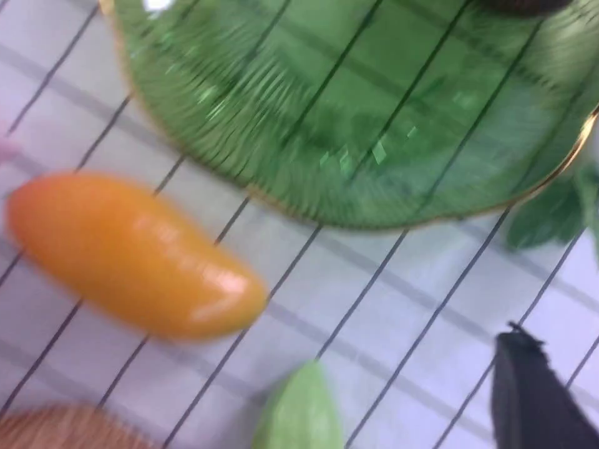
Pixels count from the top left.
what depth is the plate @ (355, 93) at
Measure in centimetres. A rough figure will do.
31 centimetres

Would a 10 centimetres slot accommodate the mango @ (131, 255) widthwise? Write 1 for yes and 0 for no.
1

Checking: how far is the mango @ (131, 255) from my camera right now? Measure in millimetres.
257 millimetres

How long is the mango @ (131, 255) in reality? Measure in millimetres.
124 millimetres

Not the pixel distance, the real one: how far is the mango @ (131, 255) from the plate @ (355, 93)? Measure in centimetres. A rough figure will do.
14 centimetres

